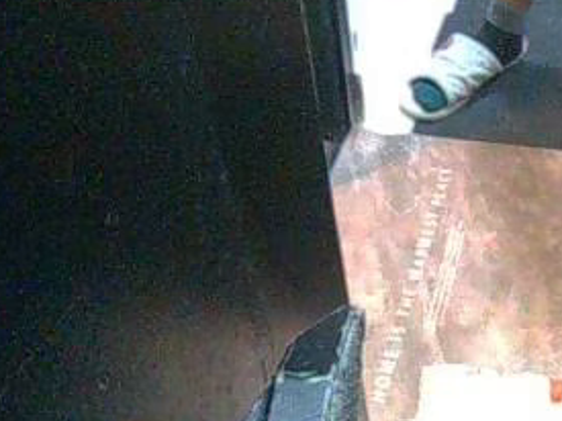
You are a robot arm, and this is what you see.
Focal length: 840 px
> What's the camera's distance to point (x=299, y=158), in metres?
0.376
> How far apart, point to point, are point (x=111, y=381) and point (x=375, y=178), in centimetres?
99.8
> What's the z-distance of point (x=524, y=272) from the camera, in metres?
1.030
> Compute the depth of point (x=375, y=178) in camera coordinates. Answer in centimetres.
119.3
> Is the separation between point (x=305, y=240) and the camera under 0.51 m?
Yes
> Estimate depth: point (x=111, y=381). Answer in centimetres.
21.5
